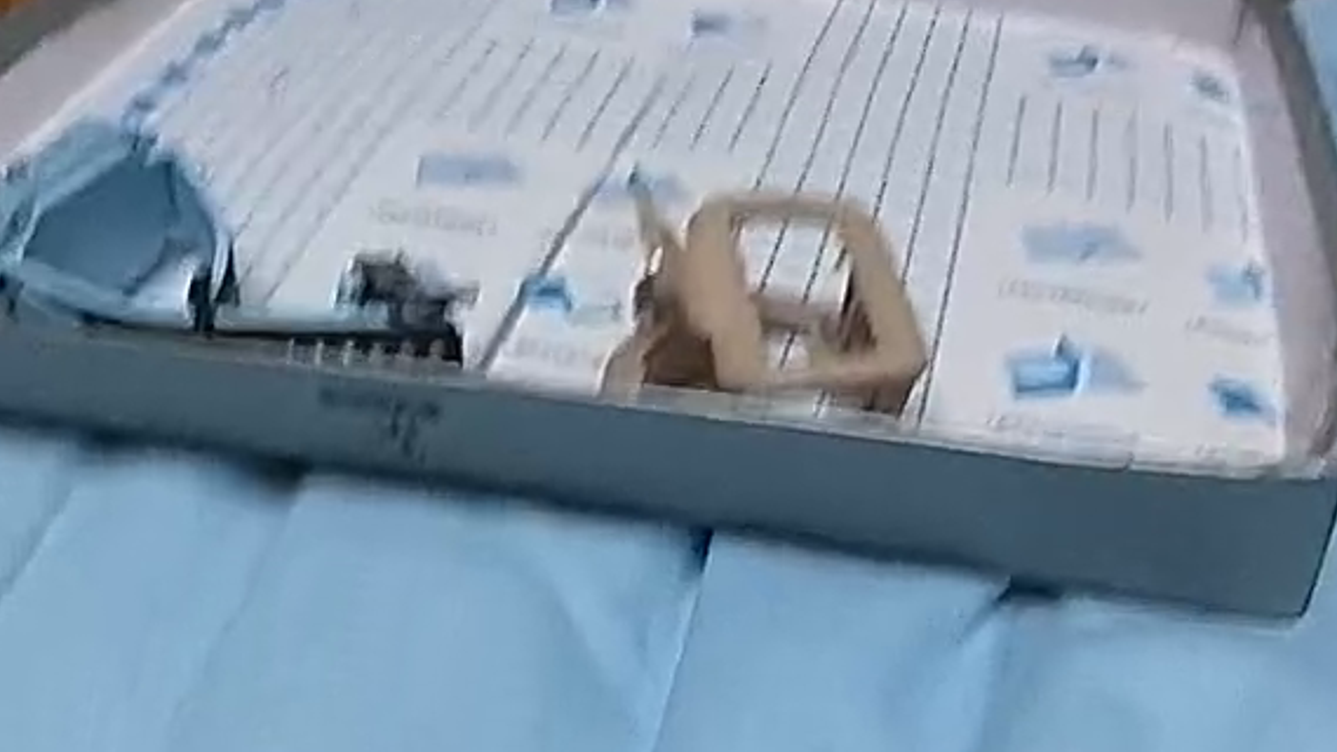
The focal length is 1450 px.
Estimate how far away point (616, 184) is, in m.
0.33
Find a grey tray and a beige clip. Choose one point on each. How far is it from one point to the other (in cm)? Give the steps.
Grey tray: at (1093, 525), depth ≈ 21.1 cm
Beige clip: at (703, 334), depth ≈ 23.8 cm
Offset across the image ≈ 6.6 cm
Depth offset = 23.8 - 21.1 = 2.7 cm
Total distance = √(offset across the image² + depth offset²) = √(6.6² + 2.7²) = 7.1 cm
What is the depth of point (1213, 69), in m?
0.35
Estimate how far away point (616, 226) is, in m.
0.32
